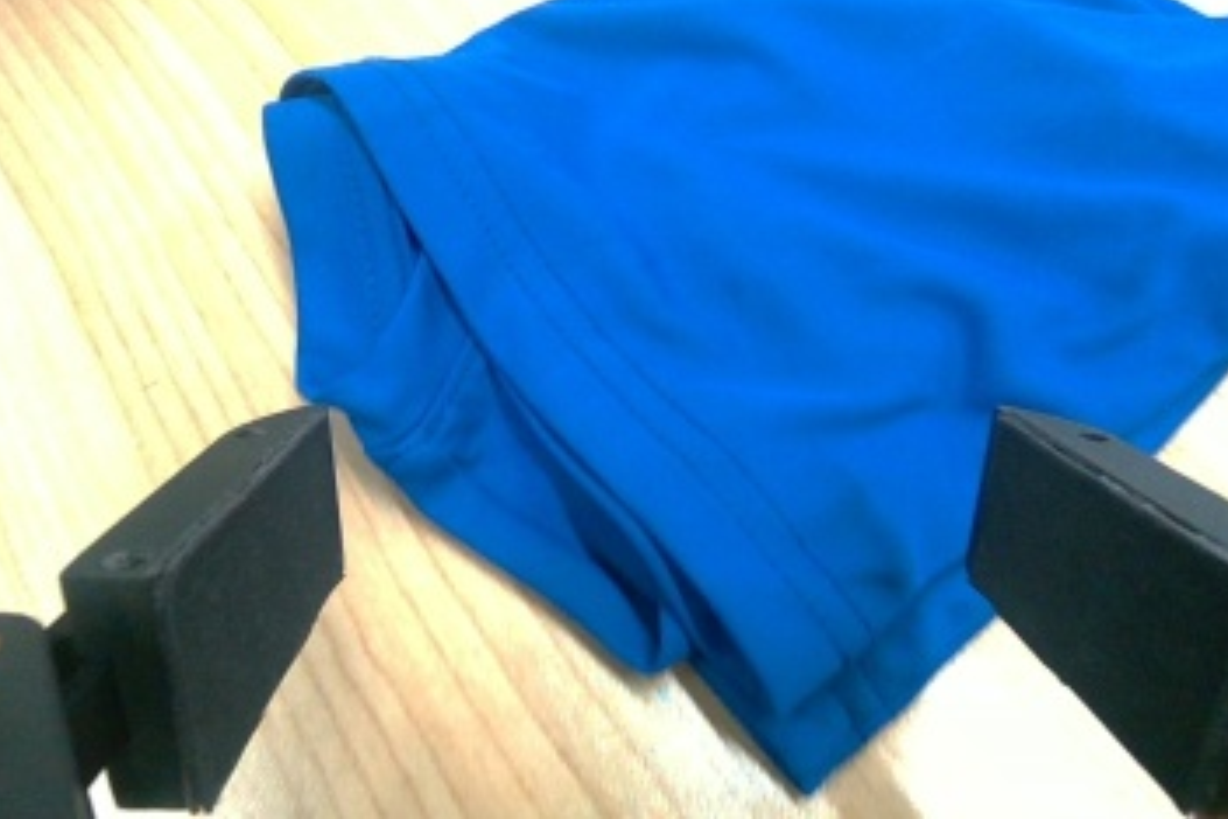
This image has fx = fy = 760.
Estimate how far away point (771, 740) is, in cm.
11.2
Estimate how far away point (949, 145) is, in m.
0.16
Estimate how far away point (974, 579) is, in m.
0.09
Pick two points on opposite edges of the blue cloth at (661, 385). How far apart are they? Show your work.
Real size ~ 16.0 cm
Opposite edges: (302, 385), (1212, 385)
Size in pixels = 1212 - 302 = 910 px
